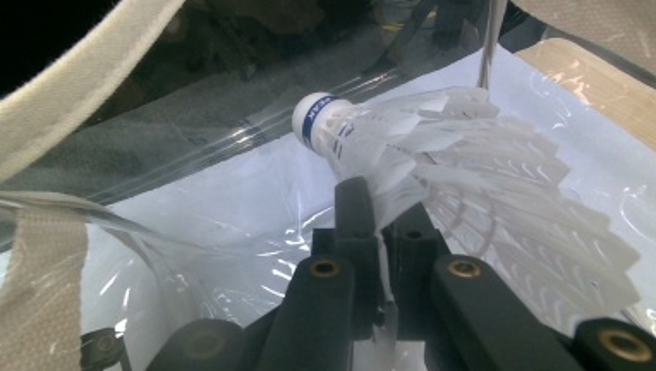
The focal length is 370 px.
Point column 565, row 79 is how far from the camera? [cm]
=> 37.3
Point column 486, row 299 is how far from the camera? [cm]
=> 6.1
Point column 320, row 284 is how far from the camera? [cm]
=> 6.6
Point column 648, row 18 is how far from the camera? [cm]
=> 14.6
